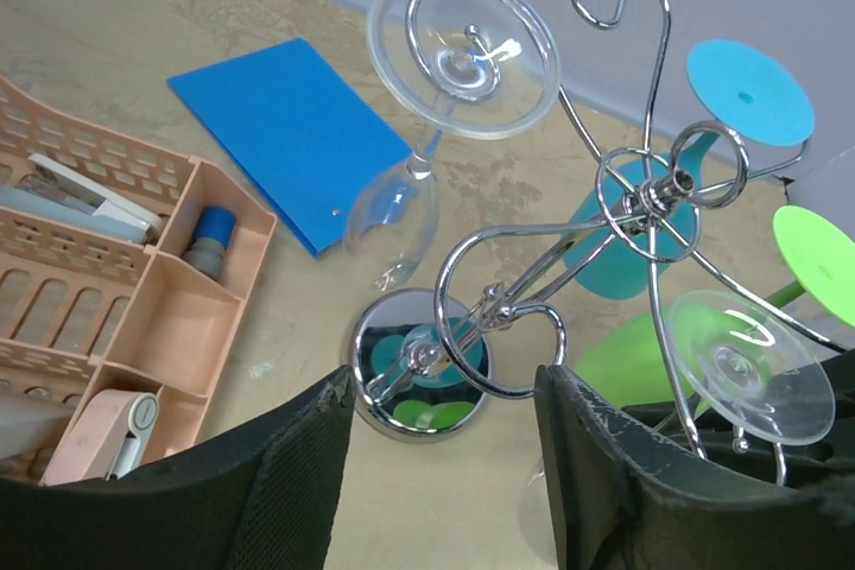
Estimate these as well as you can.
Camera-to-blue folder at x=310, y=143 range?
about 52.1 cm
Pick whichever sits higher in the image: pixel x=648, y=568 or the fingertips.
the fingertips
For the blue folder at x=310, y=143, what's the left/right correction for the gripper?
17.0 cm to the left
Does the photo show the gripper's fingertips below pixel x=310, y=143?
yes
